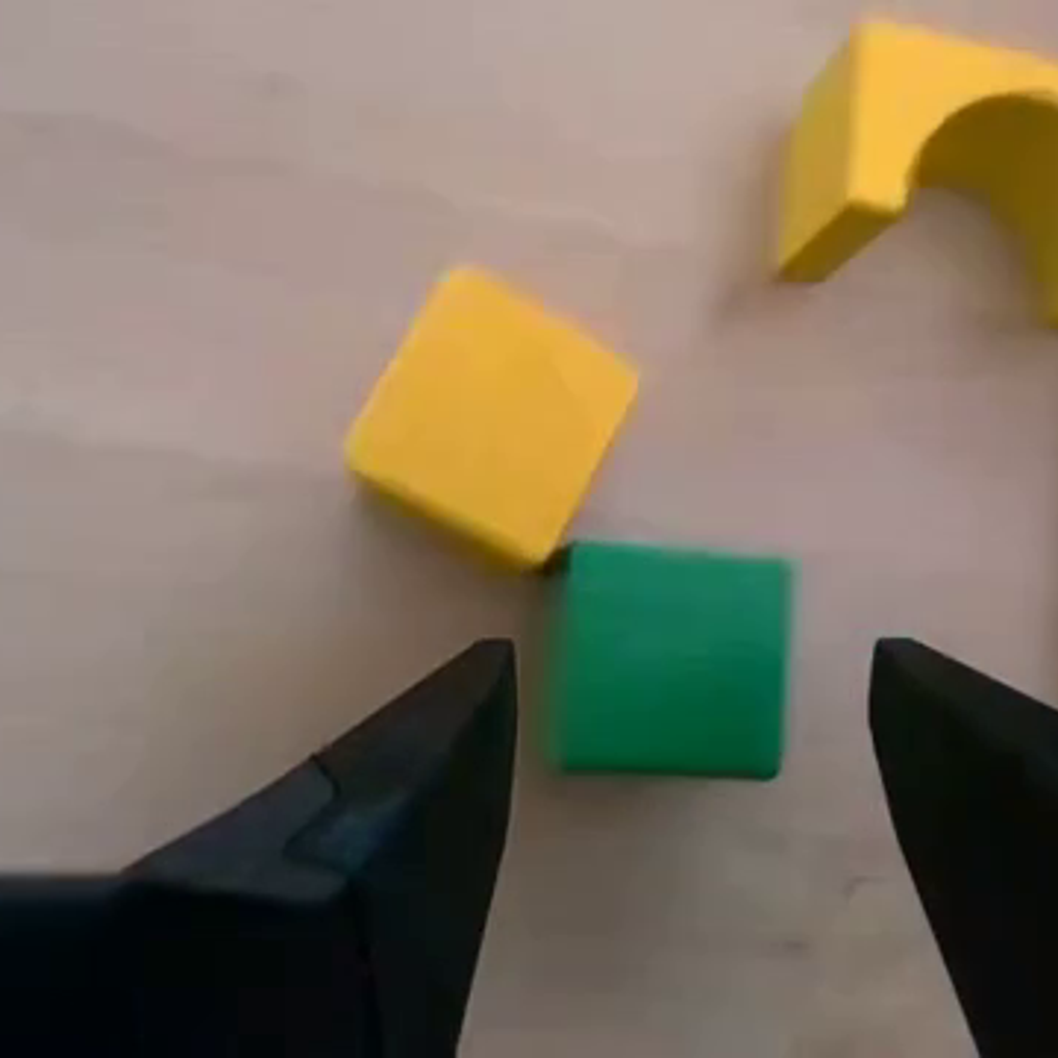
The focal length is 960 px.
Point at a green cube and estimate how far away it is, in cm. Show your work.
Position in the image: (674, 662)
Edge pixels: (548, 654), (786, 669)
Size in pixels = √((786 − 548)² + (669 − 654)²) = 238 px
Real size ≈ 3.3 cm
Depth = focal length × real size / size in pixels = 960 × 3.3 / 238 = 13.3 cm
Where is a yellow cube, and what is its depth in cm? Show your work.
Position in the image: (492, 409)
Edge pixels: (434, 524), (552, 314)
Size in pixels = √((552 − 434)² + (524 − 314)²) = 241 px
Real size ≈ 3.3 cm
Depth = focal length × real size / size in pixels = 960 × 3.3 / 241 = 13.1 cm
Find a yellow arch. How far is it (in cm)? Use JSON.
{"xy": [1003, 163], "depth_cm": 16.4}
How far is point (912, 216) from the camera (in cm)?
17.3
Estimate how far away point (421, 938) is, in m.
0.070
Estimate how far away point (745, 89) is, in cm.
16.9
